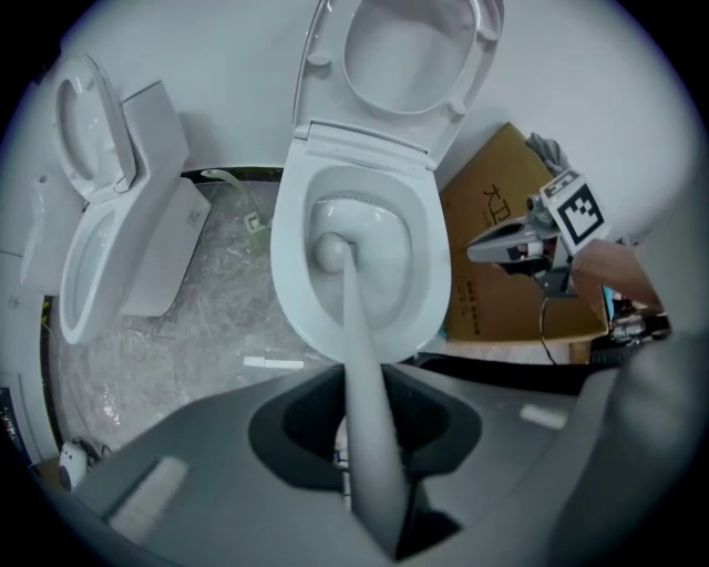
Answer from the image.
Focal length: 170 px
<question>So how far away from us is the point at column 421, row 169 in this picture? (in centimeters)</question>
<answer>Roughly 37.2 centimeters</answer>
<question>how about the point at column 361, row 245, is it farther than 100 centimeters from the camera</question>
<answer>No</answer>
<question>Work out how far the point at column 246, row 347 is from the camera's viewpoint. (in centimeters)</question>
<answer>Roughly 54.1 centimeters</answer>
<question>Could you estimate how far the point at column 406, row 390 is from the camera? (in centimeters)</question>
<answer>Roughly 6.9 centimeters</answer>
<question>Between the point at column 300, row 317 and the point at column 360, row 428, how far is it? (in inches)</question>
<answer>Roughly 6.9 inches</answer>
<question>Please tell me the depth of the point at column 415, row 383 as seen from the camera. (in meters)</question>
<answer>Roughly 0.067 meters</answer>
